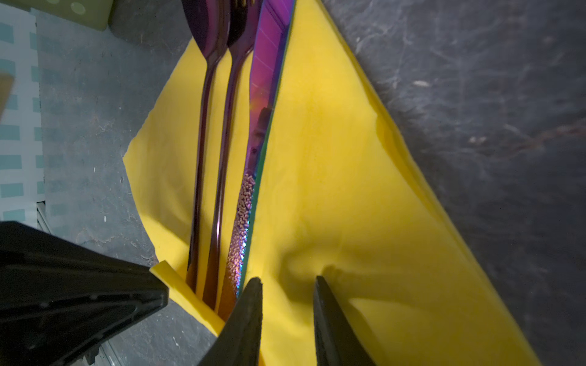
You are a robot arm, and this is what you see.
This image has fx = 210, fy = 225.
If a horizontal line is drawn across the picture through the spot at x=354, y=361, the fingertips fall above it.
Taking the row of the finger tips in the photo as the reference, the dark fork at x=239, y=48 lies above it.
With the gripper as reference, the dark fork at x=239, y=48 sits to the left.
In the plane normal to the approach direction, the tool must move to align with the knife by 0.00 meters to the left and 0.10 meters up.
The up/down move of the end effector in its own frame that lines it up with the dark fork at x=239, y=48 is 0.09 meters up.
